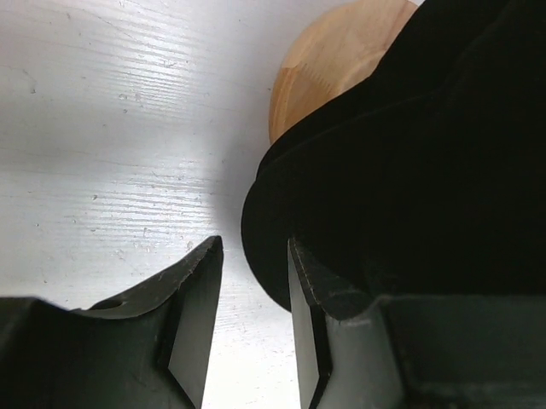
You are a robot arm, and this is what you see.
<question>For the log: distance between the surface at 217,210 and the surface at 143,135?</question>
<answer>0.071 metres</answer>
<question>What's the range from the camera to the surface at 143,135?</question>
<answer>0.197 metres</answer>
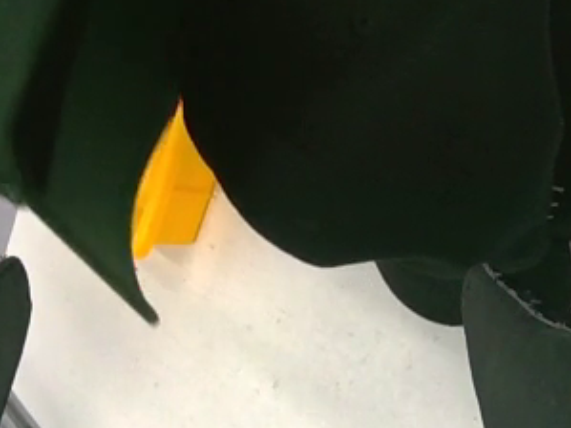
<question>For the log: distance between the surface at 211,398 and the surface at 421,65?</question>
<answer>0.440 metres</answer>
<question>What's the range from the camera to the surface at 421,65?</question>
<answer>0.199 metres</answer>
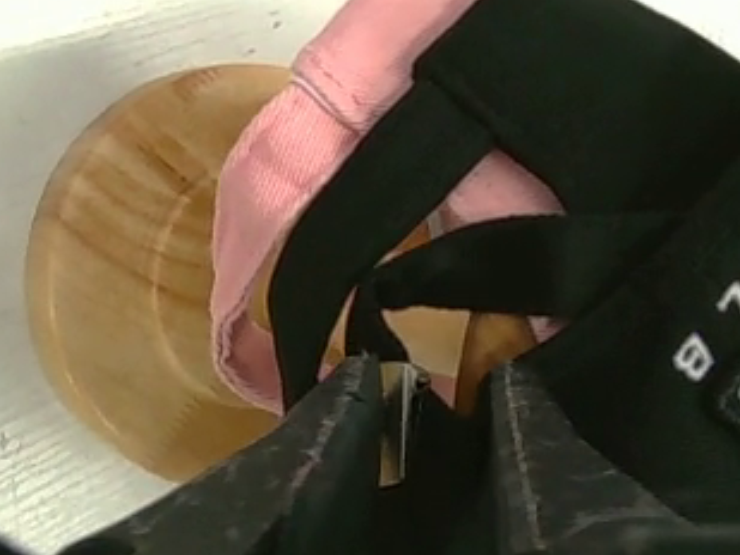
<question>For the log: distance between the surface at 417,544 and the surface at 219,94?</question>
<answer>0.214 metres</answer>
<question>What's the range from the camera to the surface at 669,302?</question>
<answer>0.143 metres</answer>
